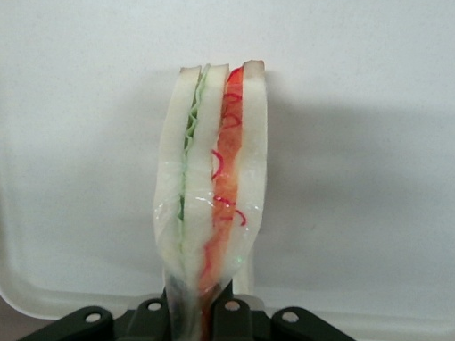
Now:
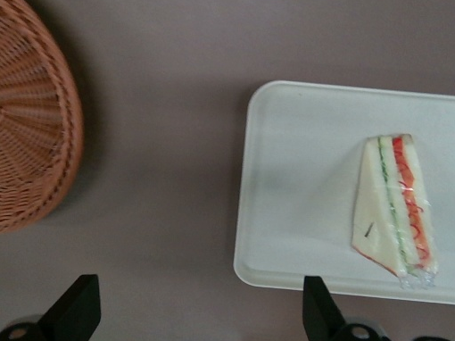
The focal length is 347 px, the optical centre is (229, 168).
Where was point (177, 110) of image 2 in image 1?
out of view
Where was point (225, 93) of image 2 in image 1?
out of view
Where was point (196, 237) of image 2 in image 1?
out of view
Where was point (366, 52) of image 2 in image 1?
out of view
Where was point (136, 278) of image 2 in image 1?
out of view
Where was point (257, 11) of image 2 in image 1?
out of view
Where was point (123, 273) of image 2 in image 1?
out of view
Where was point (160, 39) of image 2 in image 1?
out of view
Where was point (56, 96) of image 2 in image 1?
out of view
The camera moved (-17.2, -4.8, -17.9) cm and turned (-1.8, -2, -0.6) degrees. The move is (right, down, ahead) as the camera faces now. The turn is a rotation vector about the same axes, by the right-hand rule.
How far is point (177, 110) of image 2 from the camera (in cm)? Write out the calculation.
Match in image 1: out of view, so can't triangulate
Depth ≈ 38.6 cm
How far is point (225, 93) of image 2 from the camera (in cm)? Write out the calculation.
Match in image 1: out of view, so can't triangulate
Depth ≈ 37.6 cm
